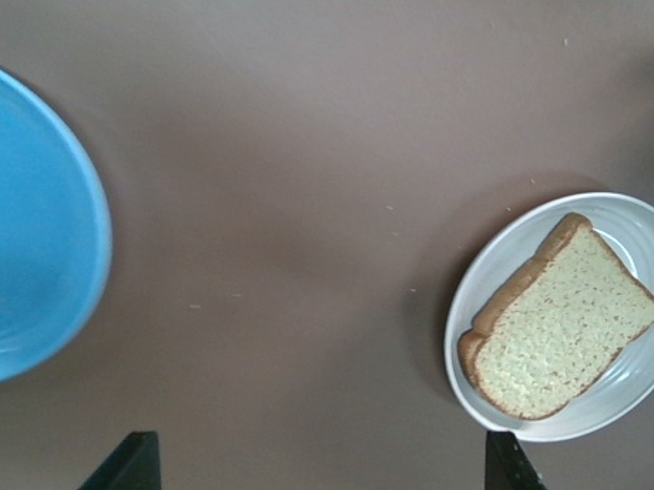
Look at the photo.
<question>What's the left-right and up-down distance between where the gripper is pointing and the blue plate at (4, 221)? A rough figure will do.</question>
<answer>19 centimetres left, 6 centimetres up.</answer>
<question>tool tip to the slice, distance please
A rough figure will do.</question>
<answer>28 centimetres.</answer>
